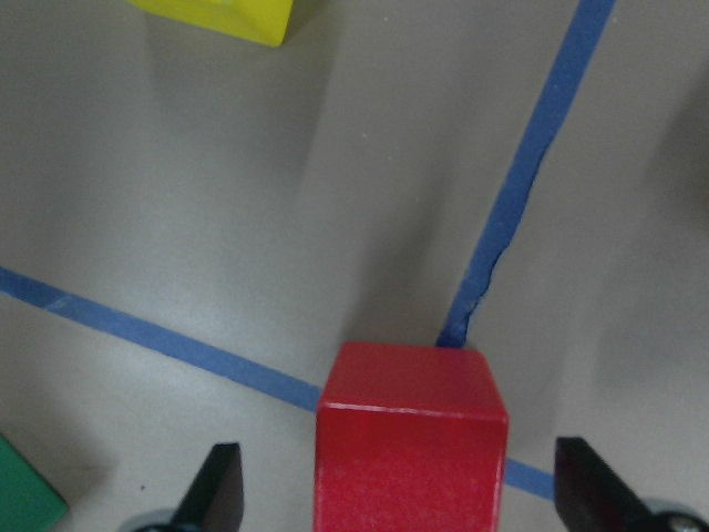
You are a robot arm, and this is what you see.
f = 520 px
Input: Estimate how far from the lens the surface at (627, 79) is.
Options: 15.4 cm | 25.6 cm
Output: 15.4 cm
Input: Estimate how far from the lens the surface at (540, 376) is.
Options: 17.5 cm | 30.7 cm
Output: 17.5 cm
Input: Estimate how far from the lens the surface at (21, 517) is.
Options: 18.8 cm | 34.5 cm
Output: 18.8 cm
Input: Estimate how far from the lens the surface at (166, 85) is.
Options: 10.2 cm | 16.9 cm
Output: 16.9 cm
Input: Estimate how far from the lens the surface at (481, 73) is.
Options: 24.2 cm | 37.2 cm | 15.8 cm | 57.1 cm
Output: 15.8 cm
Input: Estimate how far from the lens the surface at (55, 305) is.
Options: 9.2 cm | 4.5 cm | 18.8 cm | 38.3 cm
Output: 18.8 cm
